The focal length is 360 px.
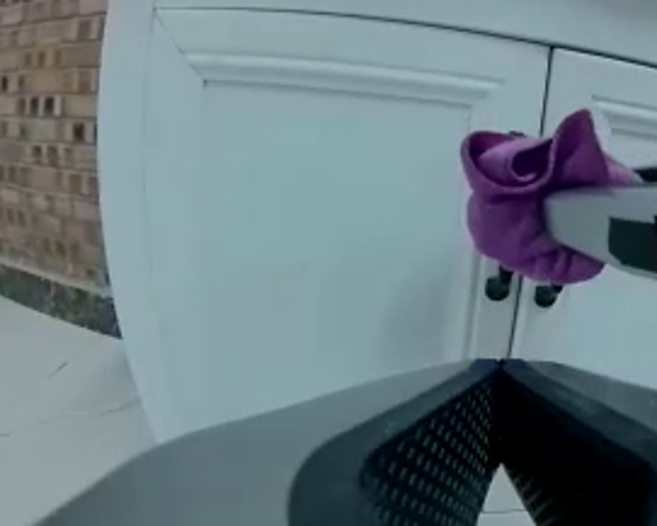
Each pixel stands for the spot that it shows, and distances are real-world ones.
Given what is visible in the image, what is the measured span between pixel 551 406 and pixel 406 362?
21.8cm

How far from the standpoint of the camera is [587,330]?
241 mm

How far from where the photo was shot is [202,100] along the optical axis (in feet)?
0.85

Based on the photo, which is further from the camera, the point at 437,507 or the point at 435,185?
the point at 435,185

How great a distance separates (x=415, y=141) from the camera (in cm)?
23.0

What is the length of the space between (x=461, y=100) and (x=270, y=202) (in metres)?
0.15

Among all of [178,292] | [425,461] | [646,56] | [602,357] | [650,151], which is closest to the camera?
[425,461]

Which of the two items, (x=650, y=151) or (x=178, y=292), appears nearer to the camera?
(x=650, y=151)

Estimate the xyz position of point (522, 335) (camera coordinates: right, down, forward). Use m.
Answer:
(0.140, 0.061, 0.254)

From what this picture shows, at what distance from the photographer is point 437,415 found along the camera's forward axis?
0.08 metres

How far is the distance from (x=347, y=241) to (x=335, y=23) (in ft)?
0.48

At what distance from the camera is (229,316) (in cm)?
32.0

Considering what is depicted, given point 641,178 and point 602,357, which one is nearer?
point 641,178

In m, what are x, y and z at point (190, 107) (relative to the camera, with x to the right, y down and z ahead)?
(-0.105, -0.104, 0.264)

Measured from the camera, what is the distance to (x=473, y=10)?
0.603 ft

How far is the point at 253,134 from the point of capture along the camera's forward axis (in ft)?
0.85

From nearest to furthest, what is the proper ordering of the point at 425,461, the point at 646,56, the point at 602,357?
the point at 425,461, the point at 646,56, the point at 602,357

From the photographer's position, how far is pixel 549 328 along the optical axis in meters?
0.24

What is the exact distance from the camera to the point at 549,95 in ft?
0.62

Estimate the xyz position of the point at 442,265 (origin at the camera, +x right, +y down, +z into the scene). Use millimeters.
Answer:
(78, 3, 253)

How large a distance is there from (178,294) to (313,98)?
0.19 meters

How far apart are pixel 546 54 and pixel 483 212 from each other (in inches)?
4.91

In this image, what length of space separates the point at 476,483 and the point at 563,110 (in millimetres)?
218
